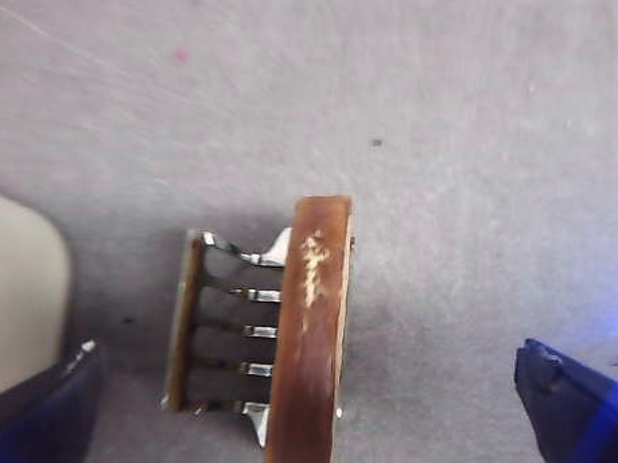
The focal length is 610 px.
Question: How far from the surface at column 492, row 268 is the bread at column 311, row 361? Measure in centimeters.
Answer: 16.3

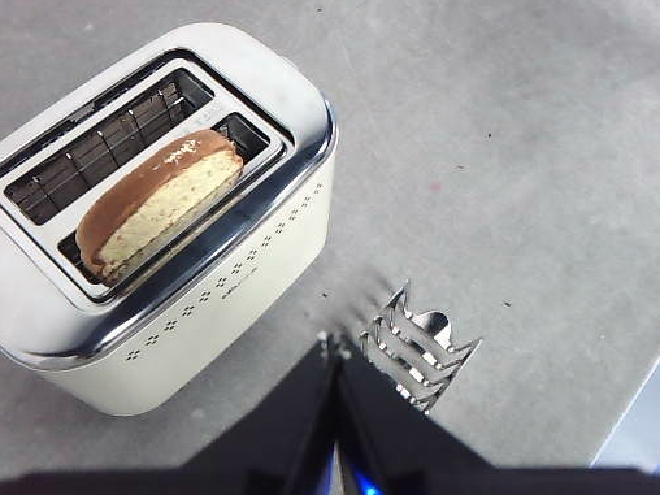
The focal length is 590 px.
Question: How far from the bread at column 156, row 202 is the rack at column 418, row 348? Measure in centimeters.
Answer: 28.3

